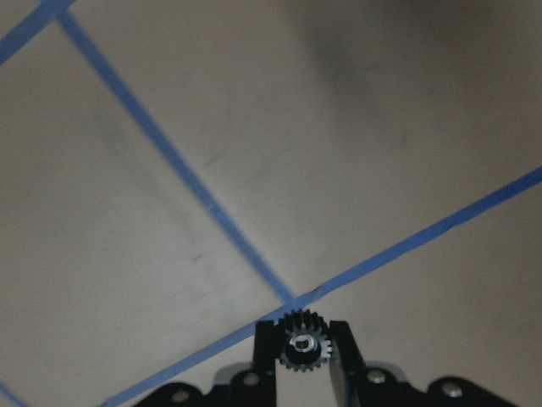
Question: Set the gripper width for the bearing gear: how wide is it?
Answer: 1.6 cm

